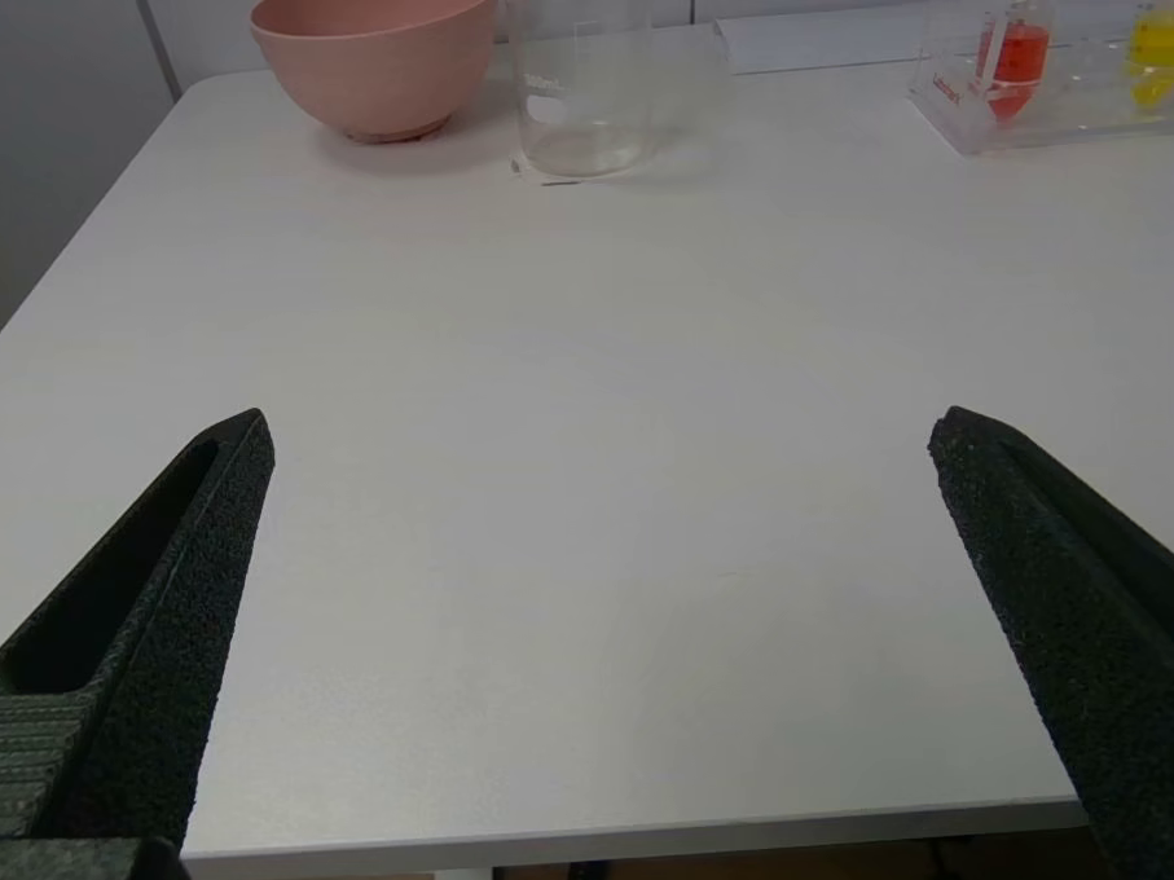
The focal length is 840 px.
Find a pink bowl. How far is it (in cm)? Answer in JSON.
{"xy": [374, 60], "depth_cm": 44.8}
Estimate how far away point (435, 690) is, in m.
0.245
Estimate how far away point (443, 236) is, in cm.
42.6
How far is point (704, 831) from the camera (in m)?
0.212
